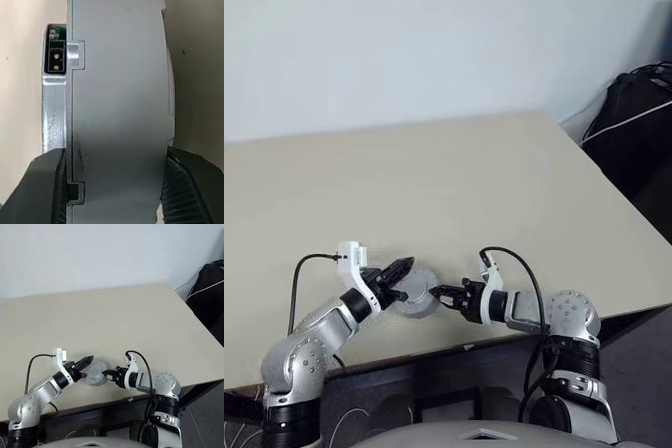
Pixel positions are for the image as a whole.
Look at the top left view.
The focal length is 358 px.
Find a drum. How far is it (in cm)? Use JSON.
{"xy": [115, 83], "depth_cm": 8.7}
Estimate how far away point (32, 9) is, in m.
0.29
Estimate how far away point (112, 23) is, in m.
0.09
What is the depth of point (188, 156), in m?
0.08
